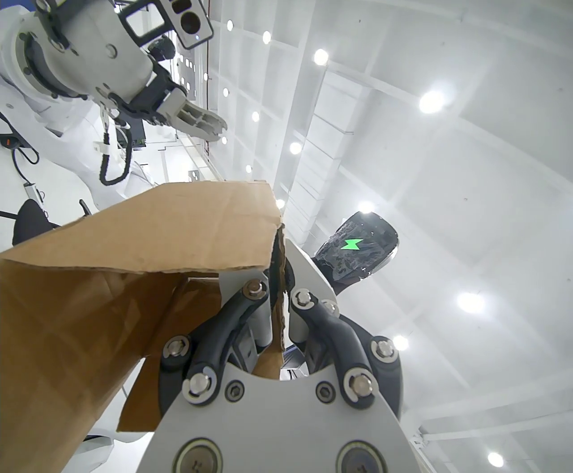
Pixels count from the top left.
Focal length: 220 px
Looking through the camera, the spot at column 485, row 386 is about 10 ft away.
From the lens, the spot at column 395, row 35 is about 11 ft away.
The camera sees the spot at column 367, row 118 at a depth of 13 ft.
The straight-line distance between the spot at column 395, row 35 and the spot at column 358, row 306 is 18 ft.
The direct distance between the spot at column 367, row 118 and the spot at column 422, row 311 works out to 13 ft.
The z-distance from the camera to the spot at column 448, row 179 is 11 ft.
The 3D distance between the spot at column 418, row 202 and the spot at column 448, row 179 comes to 2 ft.
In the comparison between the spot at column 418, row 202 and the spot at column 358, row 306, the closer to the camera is the spot at column 418, row 202.
